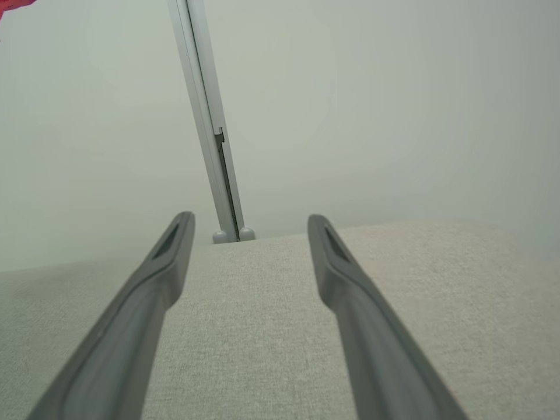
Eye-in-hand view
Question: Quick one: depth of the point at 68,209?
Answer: About 0.688 metres.

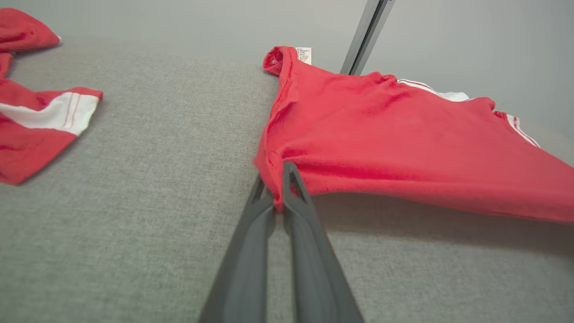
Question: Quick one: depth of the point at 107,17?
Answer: About 0.538 metres.

